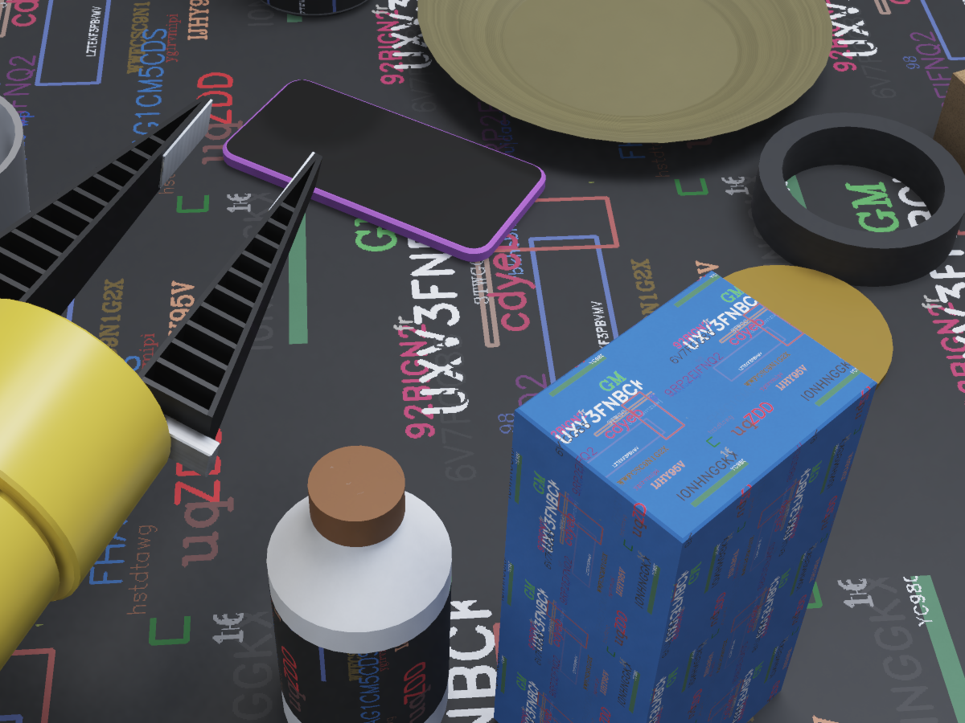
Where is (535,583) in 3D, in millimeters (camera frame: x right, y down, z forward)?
(16, 69, 498)

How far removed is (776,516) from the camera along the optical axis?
468mm

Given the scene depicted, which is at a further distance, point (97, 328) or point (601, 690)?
point (97, 328)

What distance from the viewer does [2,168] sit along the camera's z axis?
2.004 feet

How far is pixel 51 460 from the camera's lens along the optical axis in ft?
1.436

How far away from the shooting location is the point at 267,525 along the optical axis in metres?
0.633

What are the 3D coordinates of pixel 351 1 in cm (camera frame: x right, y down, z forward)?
(-7.0, -19.5, 86.3)

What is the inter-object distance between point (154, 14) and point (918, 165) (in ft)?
1.342

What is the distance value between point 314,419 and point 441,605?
0.561 feet

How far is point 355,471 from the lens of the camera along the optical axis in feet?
1.630

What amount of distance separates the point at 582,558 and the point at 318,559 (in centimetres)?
8.7

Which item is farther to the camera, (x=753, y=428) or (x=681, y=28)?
(x=681, y=28)

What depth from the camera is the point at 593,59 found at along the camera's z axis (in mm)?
842

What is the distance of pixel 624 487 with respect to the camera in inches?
17.10

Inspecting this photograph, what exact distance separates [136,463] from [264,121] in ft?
1.180

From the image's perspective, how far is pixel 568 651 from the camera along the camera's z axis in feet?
1.654
